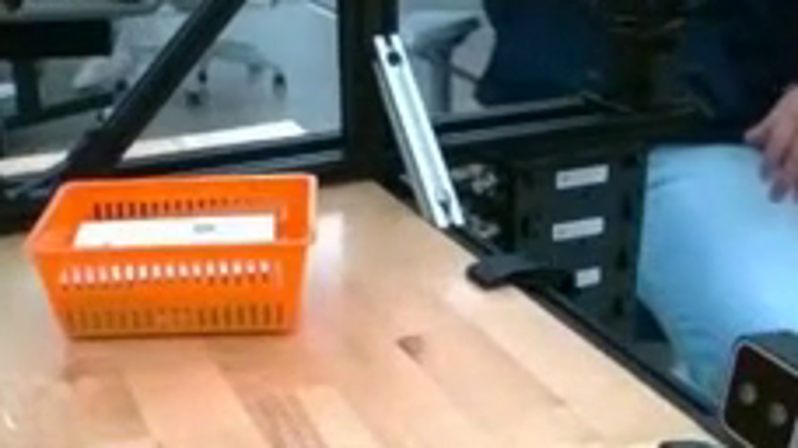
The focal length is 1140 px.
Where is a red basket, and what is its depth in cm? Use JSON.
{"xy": [169, 288], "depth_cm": 60.5}
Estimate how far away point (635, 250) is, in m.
0.932
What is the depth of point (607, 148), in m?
0.892
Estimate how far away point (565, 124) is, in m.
0.888
